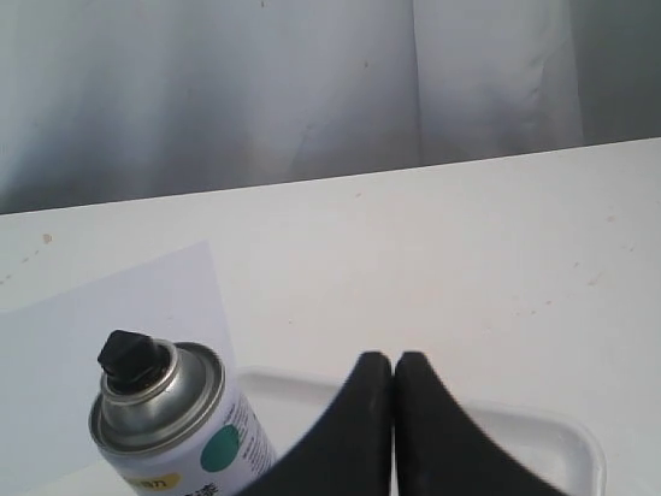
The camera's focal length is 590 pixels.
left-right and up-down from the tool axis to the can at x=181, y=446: Left: 81 mm; down: 77 mm.
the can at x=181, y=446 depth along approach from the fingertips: 97 mm.
